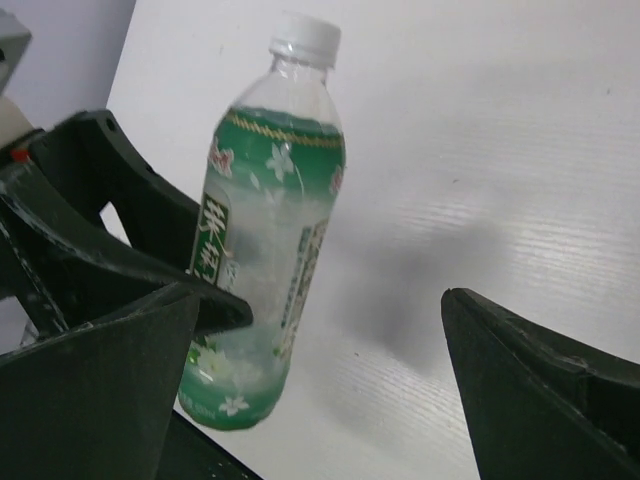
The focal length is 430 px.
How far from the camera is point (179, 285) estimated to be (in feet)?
0.457

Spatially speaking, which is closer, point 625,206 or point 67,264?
point 67,264

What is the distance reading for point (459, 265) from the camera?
12.98 inches

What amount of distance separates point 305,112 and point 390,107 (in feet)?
0.738

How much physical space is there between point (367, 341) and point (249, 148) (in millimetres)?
230

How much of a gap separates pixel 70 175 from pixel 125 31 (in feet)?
2.088

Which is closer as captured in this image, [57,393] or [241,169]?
[57,393]

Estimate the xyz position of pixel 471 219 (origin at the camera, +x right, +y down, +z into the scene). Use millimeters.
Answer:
(117, -16, 330)

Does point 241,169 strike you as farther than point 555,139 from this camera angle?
No

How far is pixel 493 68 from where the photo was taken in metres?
0.339

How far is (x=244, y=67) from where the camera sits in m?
0.518

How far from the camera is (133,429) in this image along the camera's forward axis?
0.336 feet

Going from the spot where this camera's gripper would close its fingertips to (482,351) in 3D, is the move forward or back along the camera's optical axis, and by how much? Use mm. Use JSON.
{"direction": "back", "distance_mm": 38}

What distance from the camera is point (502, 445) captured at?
0.099 metres

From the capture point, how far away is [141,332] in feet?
0.349

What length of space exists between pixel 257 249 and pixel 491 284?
0.193 metres

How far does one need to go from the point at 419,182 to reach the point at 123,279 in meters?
0.248

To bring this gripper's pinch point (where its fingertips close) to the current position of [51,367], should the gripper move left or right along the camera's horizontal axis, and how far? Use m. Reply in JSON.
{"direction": "left", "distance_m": 0.047}

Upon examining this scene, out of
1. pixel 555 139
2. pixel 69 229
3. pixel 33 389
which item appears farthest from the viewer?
pixel 555 139

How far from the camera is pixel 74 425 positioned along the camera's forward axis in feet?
0.258

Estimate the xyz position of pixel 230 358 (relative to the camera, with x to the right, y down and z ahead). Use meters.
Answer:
(-0.046, 0.062, 0.225)

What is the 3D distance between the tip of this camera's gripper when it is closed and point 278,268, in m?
0.059

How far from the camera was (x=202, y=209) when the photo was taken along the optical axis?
0.706 ft

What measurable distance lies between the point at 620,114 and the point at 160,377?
0.319 meters

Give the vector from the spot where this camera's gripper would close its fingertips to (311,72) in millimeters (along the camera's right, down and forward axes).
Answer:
(-3, -91, 38)

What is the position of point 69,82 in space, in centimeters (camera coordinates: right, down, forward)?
(-40.1, -25.2, 68.7)

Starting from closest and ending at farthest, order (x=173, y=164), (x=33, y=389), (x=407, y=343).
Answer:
(x=33, y=389) < (x=407, y=343) < (x=173, y=164)
